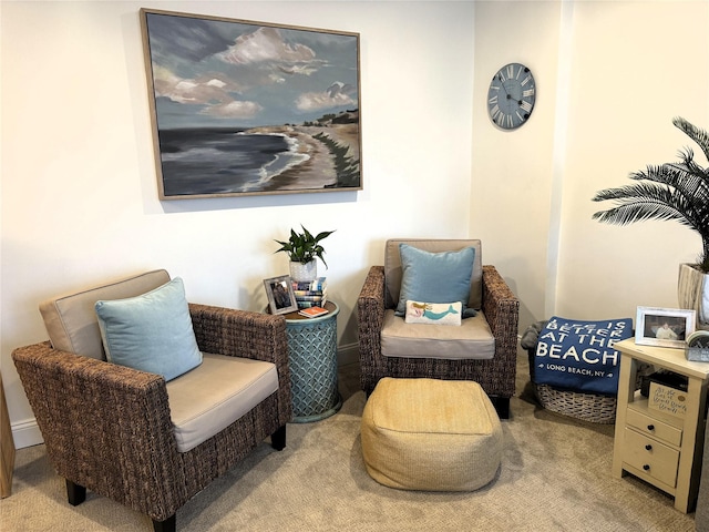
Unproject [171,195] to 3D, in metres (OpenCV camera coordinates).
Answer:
(-0.94, -0.36, 2.52)

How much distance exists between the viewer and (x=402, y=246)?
2.88m

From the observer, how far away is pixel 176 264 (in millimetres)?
2623

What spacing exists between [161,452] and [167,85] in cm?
173

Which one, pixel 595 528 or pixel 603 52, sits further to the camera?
pixel 603 52

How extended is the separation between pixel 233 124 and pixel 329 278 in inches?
42.3

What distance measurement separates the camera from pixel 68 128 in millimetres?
2275

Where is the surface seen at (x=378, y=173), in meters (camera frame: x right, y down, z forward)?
(0.15, -0.59, 3.13)

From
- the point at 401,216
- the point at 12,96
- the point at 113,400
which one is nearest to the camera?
the point at 113,400

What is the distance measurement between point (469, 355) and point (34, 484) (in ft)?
6.59

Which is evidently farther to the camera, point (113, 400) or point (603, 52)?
point (603, 52)

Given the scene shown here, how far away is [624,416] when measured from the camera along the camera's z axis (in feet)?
6.50

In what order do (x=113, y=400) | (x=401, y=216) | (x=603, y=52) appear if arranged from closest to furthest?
(x=113, y=400)
(x=603, y=52)
(x=401, y=216)

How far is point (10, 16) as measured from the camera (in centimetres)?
211

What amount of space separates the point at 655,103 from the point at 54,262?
303cm

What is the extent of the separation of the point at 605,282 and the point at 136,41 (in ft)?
9.15

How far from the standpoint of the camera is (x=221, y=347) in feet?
7.44

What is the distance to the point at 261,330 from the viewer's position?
7.07 feet

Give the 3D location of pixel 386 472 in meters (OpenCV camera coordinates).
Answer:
(0.13, 0.83, 1.99)

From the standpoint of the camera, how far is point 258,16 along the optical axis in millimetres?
2639

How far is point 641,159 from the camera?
101 inches

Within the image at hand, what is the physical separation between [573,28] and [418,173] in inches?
47.2

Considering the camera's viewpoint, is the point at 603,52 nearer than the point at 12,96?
No
